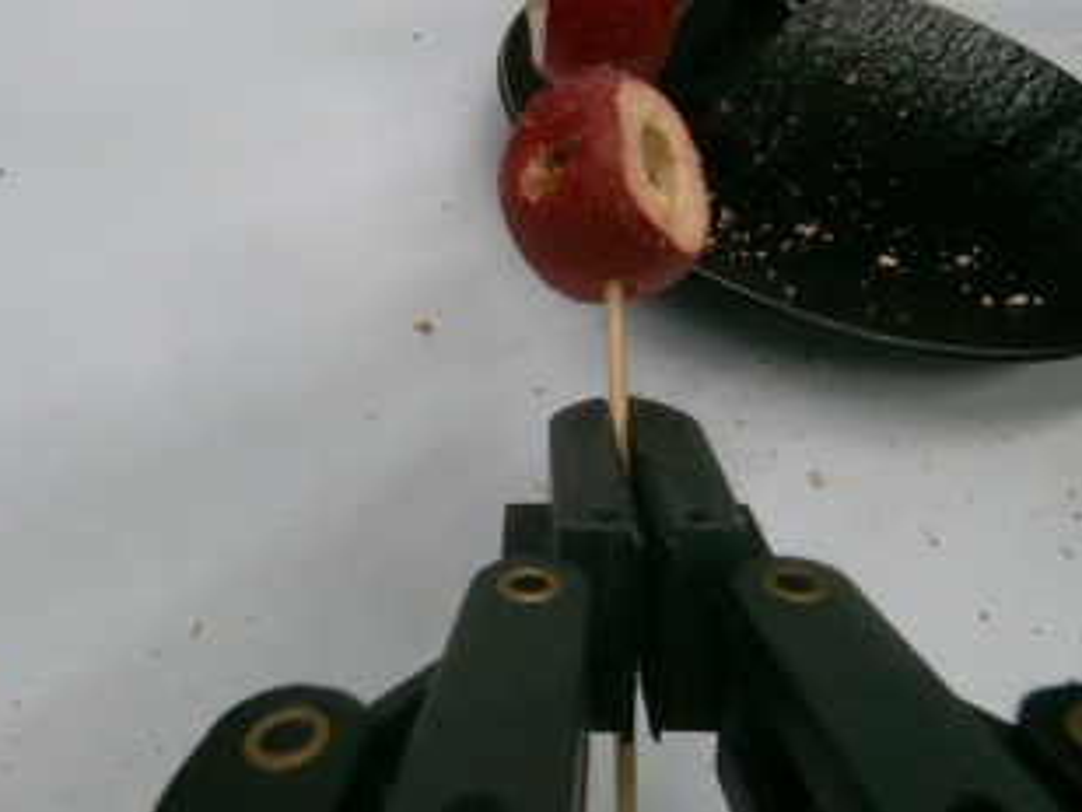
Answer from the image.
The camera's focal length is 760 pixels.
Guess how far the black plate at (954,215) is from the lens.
The distance between the lens and the black plate at (954,215) is 22.5 centimetres.
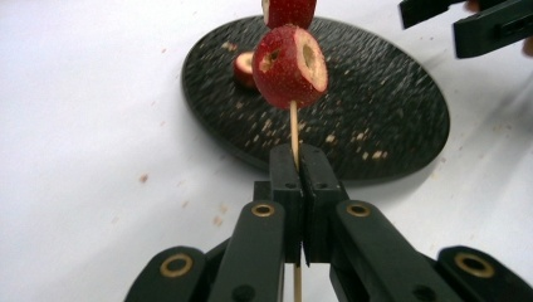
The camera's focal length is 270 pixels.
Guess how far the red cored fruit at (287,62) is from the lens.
The distance between the lens and the red cored fruit at (287,62) is 8.4 centimetres.
